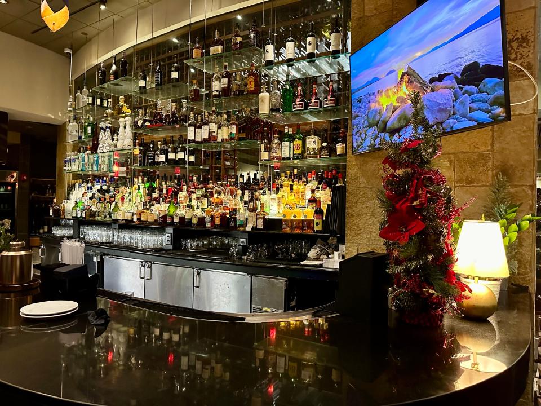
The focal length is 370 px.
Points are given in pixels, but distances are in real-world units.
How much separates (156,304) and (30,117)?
6106mm

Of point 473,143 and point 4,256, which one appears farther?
point 473,143

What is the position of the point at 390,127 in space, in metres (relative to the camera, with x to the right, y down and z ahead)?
(0.84, -0.52, 2.55)

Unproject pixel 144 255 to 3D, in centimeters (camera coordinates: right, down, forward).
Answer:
(-132, 55, 385)

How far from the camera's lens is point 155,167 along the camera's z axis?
5.05 metres

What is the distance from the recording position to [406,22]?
2385 mm

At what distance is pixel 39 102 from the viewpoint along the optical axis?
626cm

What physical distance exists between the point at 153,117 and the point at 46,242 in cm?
241

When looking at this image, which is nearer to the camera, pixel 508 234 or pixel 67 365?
pixel 67 365

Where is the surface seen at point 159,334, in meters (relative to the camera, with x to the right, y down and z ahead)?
(-0.41, 0.48, 1.34)

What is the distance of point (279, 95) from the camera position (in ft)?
12.8

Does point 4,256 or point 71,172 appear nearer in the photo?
point 4,256

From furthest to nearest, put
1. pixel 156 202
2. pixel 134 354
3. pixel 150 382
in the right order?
pixel 156 202 → pixel 134 354 → pixel 150 382

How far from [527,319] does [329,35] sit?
10.6 ft

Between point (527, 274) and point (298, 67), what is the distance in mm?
2661

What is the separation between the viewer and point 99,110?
19.8ft

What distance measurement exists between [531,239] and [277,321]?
1.74 meters

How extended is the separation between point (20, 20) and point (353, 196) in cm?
562

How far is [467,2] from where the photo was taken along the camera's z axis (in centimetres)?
194

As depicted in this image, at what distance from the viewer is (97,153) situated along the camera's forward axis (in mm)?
5785

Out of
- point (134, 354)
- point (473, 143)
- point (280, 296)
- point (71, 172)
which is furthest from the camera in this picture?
point (71, 172)

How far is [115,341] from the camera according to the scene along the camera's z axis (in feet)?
4.17

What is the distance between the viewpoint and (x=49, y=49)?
21.0 ft
